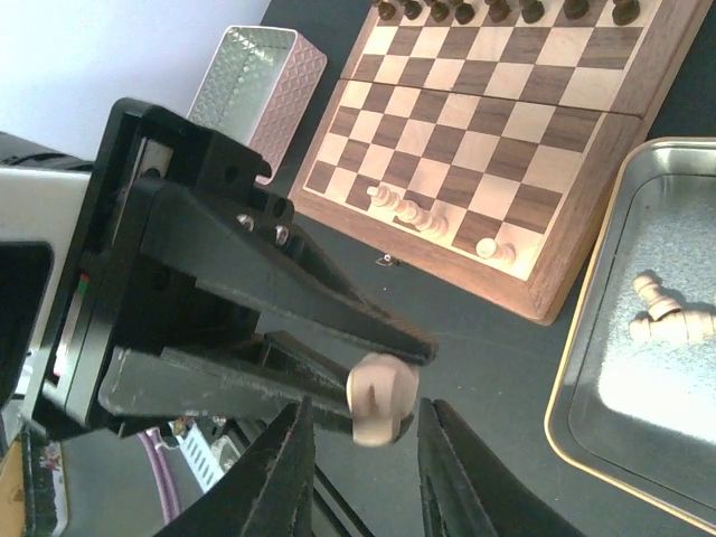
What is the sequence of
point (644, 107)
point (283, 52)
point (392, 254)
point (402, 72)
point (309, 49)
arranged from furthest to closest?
1. point (283, 52)
2. point (309, 49)
3. point (402, 72)
4. point (392, 254)
5. point (644, 107)

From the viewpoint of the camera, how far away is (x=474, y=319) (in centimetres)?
33.4

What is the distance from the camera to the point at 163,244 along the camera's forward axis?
0.366ft

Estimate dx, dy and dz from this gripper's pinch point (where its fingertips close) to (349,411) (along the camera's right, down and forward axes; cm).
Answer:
(-0.4, -0.1, 0.5)

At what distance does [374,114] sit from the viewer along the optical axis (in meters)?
0.412

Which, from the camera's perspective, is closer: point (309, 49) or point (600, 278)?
point (600, 278)

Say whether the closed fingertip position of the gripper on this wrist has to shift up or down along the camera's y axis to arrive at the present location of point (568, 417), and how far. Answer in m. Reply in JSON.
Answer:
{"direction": "down", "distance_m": 0.061}

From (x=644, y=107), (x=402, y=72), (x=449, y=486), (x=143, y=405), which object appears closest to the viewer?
(x=449, y=486)

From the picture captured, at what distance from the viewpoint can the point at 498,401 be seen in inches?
12.20

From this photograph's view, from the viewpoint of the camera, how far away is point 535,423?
0.958ft

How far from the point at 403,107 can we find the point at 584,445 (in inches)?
11.75

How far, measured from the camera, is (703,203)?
257mm

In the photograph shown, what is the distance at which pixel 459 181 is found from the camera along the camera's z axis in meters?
0.340

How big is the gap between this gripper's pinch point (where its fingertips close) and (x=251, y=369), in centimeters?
3.6

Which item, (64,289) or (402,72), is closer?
(64,289)

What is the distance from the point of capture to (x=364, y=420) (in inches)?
3.89

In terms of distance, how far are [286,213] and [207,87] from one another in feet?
1.696

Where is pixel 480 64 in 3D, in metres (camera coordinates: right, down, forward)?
(0.102, -0.165, 0.350)

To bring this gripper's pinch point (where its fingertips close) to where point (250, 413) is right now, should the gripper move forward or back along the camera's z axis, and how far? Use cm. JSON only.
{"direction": "forward", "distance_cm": 1.8}

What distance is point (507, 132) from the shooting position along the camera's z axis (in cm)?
32.2

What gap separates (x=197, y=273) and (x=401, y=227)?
26.9 centimetres

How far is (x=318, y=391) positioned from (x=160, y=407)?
4.3 centimetres

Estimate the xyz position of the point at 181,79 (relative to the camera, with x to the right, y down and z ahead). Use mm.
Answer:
(-263, -291, 665)

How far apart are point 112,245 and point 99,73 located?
2.031ft

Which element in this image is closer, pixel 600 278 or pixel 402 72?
pixel 600 278

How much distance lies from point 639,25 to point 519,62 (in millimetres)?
76

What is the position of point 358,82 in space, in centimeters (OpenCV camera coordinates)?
(0.5, -18.7, 43.4)
